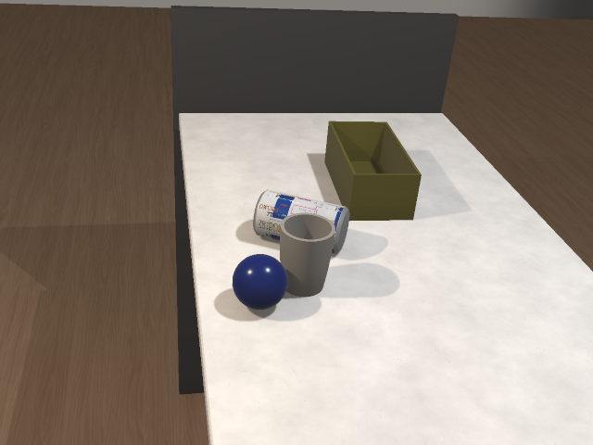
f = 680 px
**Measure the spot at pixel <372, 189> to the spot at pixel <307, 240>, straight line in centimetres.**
23

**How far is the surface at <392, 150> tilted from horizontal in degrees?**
90

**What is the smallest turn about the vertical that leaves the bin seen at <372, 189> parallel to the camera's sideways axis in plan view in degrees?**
82

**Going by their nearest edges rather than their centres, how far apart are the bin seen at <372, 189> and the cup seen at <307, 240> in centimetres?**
15

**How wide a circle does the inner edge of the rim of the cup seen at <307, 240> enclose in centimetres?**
6

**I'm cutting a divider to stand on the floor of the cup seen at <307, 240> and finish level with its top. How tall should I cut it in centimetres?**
8

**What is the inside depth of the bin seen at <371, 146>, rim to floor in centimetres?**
7

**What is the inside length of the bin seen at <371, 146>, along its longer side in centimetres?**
19

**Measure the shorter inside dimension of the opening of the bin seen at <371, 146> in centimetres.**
9

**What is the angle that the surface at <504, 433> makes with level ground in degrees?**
0

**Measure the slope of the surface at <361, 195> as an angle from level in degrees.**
90

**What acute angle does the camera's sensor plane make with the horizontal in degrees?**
59

